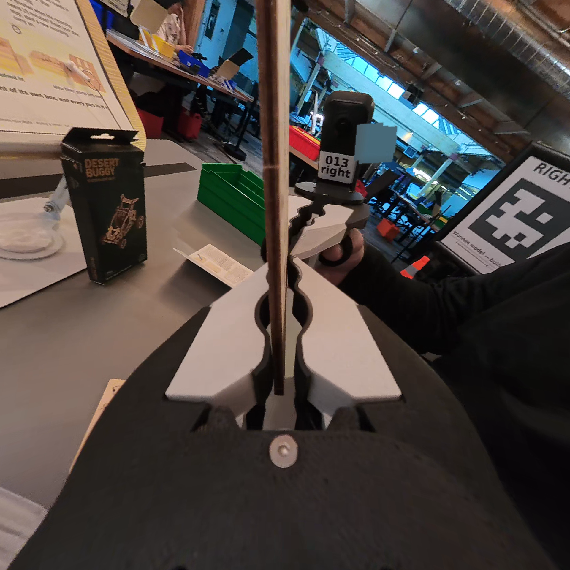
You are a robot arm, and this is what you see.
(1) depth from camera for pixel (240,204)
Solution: 64.9 centimetres
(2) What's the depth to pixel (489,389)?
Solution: 28.5 centimetres
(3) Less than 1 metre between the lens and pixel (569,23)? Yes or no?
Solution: No
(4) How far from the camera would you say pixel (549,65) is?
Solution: 269.6 centimetres
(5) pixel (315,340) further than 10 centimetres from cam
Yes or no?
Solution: No
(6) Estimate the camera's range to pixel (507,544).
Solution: 4.0 centimetres
